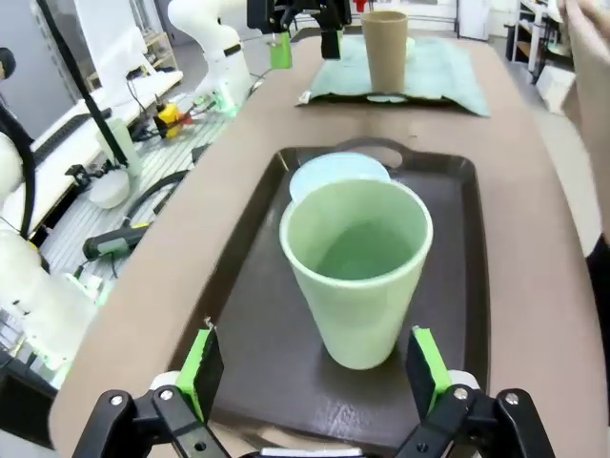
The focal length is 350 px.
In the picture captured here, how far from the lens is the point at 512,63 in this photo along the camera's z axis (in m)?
2.697

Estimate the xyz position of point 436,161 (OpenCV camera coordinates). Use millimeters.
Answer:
(176, -106, 452)

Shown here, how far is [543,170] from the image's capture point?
44.0 centimetres

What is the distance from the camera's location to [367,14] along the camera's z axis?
0.550m

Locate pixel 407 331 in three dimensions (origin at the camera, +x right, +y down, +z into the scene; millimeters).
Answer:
(92, 89, 310)

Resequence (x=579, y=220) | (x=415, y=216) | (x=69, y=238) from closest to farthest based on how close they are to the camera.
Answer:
1. (x=415, y=216)
2. (x=69, y=238)
3. (x=579, y=220)

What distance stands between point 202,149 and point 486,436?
0.880 m

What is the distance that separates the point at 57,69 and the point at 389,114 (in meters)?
2.901

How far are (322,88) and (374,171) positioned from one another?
13.81 inches

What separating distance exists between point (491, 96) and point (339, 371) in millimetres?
617

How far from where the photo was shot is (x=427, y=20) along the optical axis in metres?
3.414

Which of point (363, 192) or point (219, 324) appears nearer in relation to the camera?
point (363, 192)

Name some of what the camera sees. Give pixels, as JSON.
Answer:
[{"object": "green cup", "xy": [357, 278]}]

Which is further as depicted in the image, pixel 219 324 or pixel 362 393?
pixel 219 324

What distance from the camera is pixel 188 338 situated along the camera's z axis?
318 millimetres

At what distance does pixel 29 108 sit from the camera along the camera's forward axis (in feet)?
6.271

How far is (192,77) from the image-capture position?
11.098ft

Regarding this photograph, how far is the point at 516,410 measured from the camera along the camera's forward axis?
79mm
